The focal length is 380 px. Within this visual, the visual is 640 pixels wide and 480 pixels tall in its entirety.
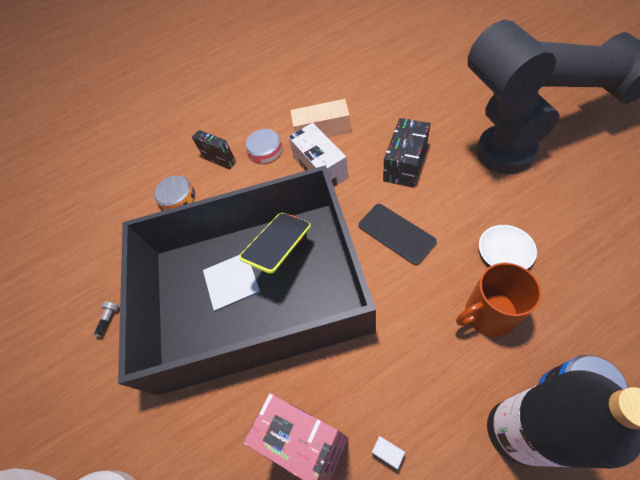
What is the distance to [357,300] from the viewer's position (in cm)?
70.7

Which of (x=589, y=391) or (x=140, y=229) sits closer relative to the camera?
(x=589, y=391)

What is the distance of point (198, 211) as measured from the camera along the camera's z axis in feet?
2.405

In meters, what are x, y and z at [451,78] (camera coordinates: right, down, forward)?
(0.335, -0.410, 0.971)

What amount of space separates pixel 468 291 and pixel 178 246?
1.928 feet

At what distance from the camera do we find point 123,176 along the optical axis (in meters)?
0.950

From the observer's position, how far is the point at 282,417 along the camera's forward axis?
46.2cm

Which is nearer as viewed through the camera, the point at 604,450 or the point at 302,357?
the point at 604,450

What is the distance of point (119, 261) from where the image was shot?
2.703 feet

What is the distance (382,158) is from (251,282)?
40.6 centimetres

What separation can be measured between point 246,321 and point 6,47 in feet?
4.638

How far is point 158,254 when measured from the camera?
0.815m

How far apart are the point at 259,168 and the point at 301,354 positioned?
0.450 metres

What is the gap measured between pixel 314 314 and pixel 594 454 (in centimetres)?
44.5

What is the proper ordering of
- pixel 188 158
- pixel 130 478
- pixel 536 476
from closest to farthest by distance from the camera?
pixel 536 476 < pixel 130 478 < pixel 188 158

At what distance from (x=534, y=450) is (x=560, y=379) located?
10.8cm

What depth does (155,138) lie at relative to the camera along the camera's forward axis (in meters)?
1.003

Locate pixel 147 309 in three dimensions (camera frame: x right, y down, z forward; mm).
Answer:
(-317, 127, 701)

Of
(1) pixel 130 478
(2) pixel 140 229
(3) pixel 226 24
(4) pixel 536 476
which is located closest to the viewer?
(4) pixel 536 476

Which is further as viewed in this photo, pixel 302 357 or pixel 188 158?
pixel 188 158

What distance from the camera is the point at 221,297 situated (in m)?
0.738

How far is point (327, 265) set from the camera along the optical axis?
0.751 m

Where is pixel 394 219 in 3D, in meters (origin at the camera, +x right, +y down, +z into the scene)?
(0.151, -0.042, 0.777)
